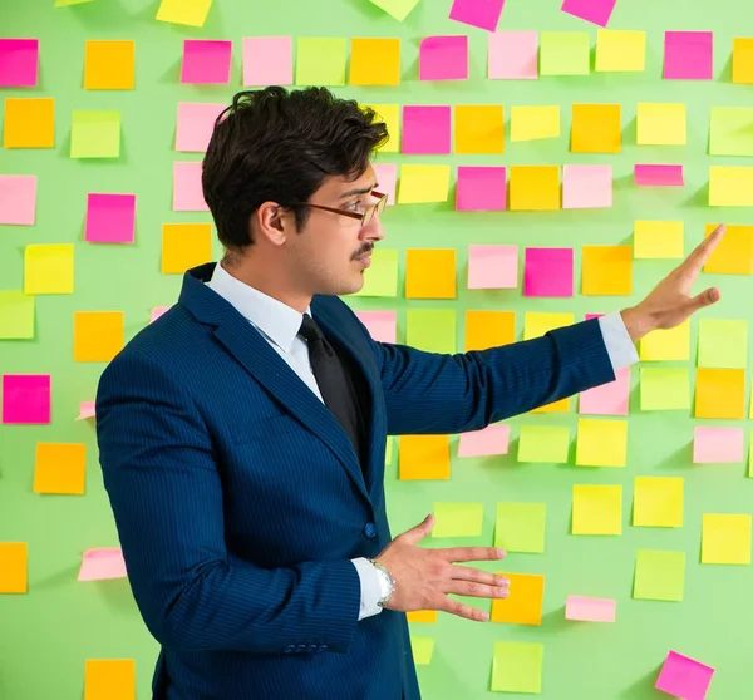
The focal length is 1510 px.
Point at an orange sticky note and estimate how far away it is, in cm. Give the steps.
Location: (60, 468)
Endpoints: (34, 488), (85, 449)
Size in the image = sqrt((85 - 34)^2 + (488 - 449)^2) = 64 px
True size: about 10.0 cm
Depth = focal length * true size / size in the image = 1510 * 10.0 / 64 = 235.9 cm
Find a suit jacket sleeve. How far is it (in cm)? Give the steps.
Location: (192, 530)
Endpoints: (99, 384), (283, 650)
Size in the image = sqrt((283 - 99)^2 + (650 - 384)^2) = 323 px
True size: about 36.3 cm
Depth = focal length * true size / size in the image = 1510 * 36.3 / 323 = 169.7 cm
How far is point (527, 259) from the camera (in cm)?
227.2
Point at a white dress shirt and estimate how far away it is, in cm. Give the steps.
Location: (298, 358)
Endpoints: (207, 282), (633, 361)
Size in the image = sqrt((633 - 207)^2 + (361 - 282)^2) = 433 px
True size: about 52.6 cm
Depth = focal length * true size / size in the image = 1510 * 52.6 / 433 = 183.4 cm
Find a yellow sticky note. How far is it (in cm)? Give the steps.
Location: (658, 502)
Endpoints: (639, 526), (677, 477)
Size in the image = sqrt((677 - 639)^2 + (526 - 477)^2) = 62 px
True size: about 9.4 cm
Depth = focal length * true size / size in the image = 1510 * 9.4 / 62 = 228.9 cm
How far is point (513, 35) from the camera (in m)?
2.247
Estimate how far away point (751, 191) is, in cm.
224.0
